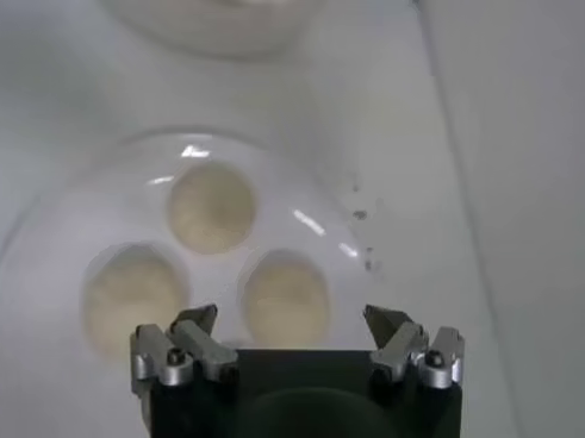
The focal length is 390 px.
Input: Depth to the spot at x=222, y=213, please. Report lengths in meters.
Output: That's 0.351 meters.
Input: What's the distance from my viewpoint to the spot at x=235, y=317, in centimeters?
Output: Its depth is about 33.7 centimeters.
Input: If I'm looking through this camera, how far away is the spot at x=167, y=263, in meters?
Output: Estimated at 0.329 meters.
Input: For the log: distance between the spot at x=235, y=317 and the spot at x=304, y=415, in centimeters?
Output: Around 21.8 centimeters.
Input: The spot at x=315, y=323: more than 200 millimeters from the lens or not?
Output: yes
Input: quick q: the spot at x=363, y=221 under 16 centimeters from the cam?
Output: no
